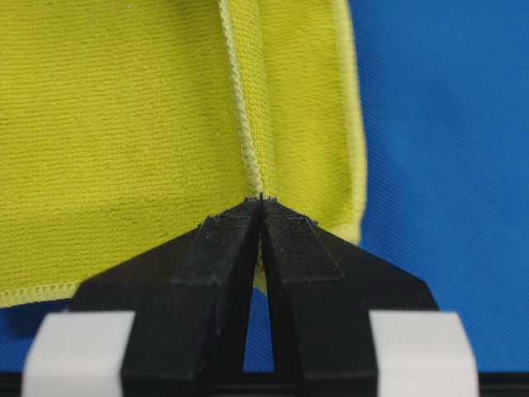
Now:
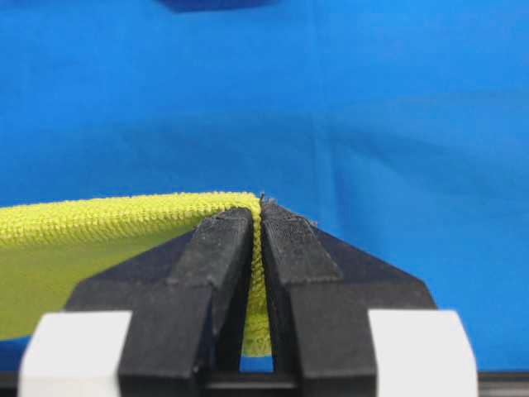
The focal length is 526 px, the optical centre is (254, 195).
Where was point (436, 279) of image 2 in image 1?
out of view
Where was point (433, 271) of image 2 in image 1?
out of view
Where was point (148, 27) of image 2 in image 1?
out of view
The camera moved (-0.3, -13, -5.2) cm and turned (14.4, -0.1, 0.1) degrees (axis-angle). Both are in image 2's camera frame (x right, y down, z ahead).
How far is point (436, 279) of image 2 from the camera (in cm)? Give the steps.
In image 1: out of view, so can't triangulate
Depth ≈ 24.3 cm
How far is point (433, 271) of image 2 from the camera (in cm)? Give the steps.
In image 1: out of view, so can't triangulate
Depth ≈ 24.5 cm
